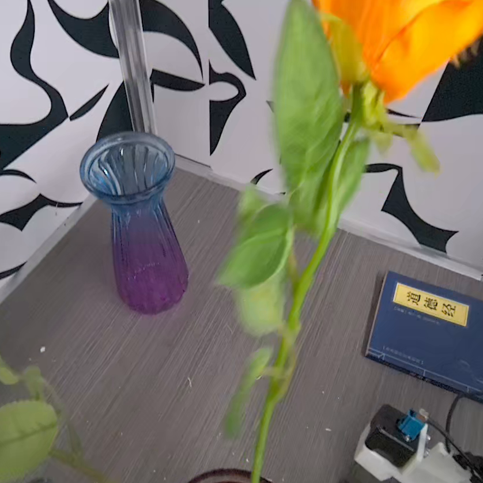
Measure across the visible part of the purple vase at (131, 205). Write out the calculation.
Physical size ≈ 22.4 cm
Opposite edges: (123, 132), (144, 313)
Apparent size = √((144 - 123)² + (313 - 132)²) = 182 px
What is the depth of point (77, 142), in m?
0.67
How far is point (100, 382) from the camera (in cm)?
51.0
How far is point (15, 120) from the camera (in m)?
0.55
